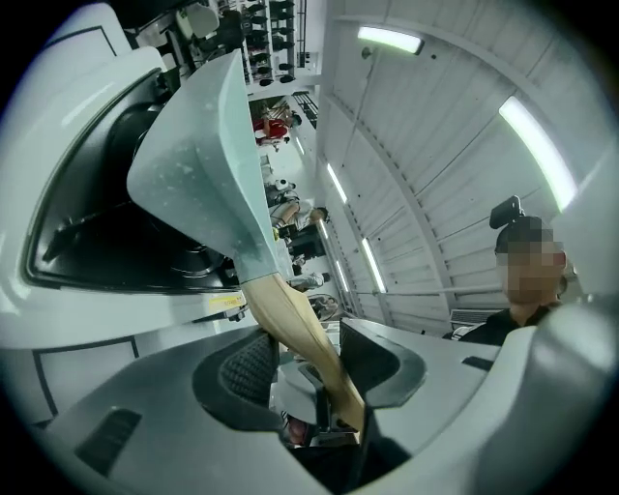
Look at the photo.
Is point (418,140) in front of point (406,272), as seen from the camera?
yes
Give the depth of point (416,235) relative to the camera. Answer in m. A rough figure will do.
2.1 meters
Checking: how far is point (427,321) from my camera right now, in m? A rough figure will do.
2.1 meters
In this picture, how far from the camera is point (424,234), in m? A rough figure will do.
1.8 meters
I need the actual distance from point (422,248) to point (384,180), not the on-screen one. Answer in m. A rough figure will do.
1.4 meters
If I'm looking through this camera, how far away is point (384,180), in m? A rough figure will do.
2.4 meters
